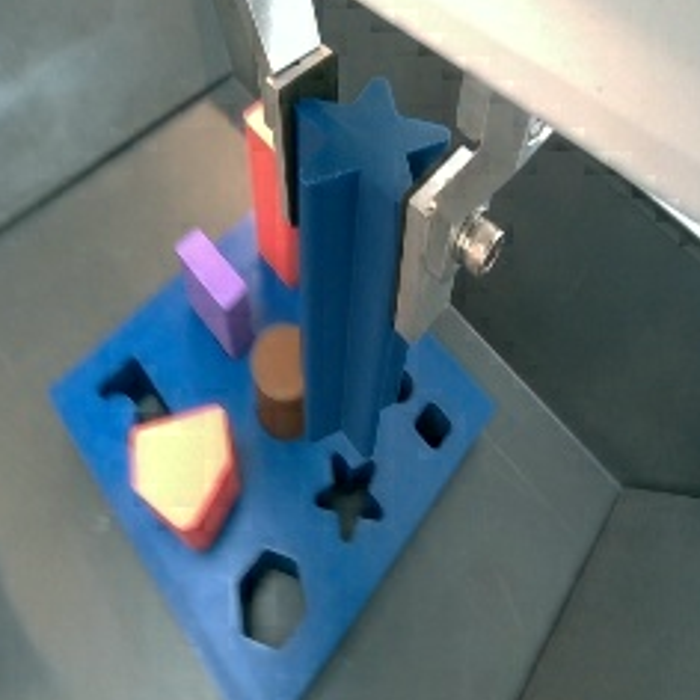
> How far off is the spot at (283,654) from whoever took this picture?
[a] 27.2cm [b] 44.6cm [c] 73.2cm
a
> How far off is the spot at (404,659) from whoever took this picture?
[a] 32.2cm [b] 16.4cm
a
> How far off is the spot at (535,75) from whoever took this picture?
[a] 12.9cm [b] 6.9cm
b
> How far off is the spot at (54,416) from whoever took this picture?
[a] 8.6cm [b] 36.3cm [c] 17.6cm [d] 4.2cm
b
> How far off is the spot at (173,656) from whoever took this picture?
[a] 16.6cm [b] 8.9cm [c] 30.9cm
c
